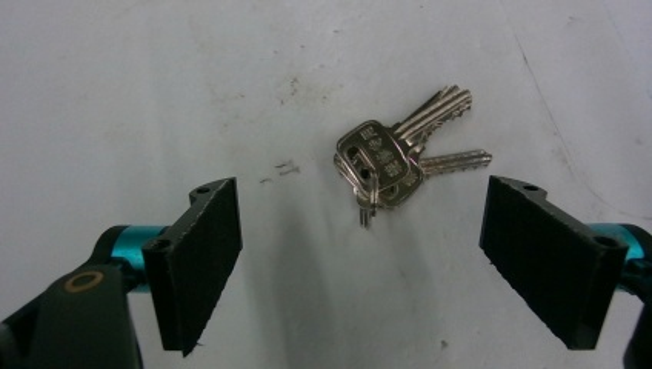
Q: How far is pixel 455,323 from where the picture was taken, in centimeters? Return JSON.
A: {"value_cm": 11.4}
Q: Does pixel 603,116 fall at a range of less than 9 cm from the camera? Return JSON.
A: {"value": false}
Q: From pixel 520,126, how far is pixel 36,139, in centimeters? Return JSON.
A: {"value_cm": 19.0}
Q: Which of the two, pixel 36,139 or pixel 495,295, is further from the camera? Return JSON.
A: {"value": "pixel 36,139"}
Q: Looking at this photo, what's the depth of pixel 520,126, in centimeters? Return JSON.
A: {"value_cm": 12.1}
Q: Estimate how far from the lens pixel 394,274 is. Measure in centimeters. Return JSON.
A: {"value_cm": 11.8}
